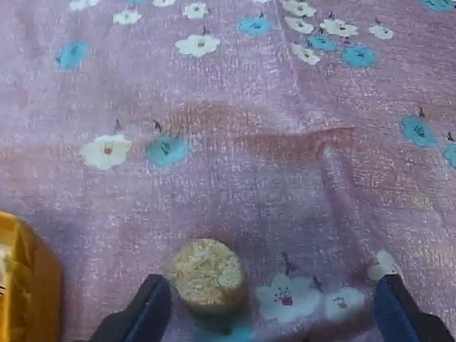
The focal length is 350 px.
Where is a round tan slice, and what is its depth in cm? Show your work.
Location: (205, 274)
Edges: (197, 239), (212, 313)
Size in the image = √((212 − 197)² + (313 − 239)²) = 76 px
Physical size ≈ 2.9 cm
Distance from the camera = focal length × physical size ÷ size in the image = 350 × 2.9 ÷ 76 = 13.4 cm
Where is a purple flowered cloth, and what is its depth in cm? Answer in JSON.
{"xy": [140, 77], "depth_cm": 18.7}
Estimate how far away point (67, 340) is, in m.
0.119
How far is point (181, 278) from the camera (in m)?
0.127
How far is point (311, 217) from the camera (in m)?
0.158
